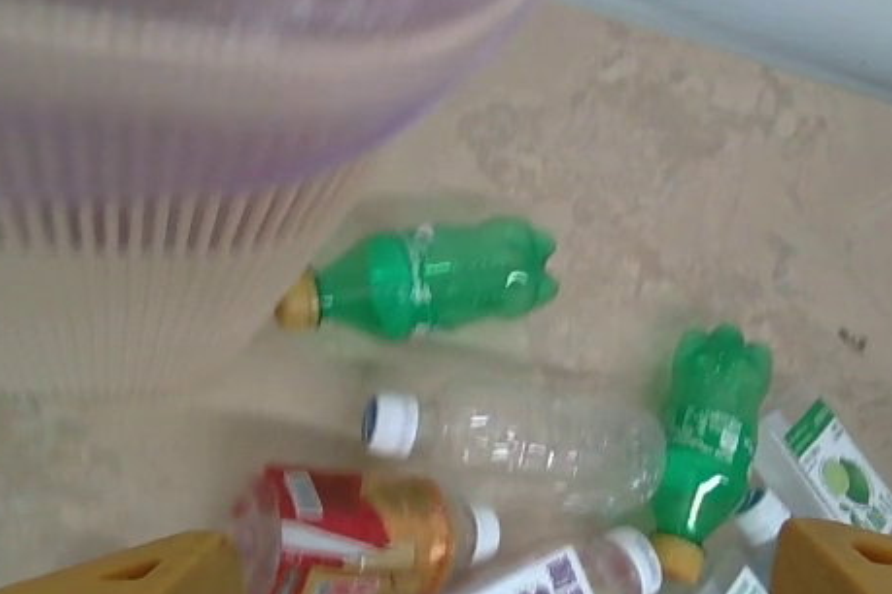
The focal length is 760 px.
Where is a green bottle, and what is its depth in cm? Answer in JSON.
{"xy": [434, 276], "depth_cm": 40.1}
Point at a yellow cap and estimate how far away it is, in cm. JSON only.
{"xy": [681, 558], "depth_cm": 41.6}
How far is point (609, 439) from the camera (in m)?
0.404
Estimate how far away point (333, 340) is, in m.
0.422
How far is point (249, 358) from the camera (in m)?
0.398
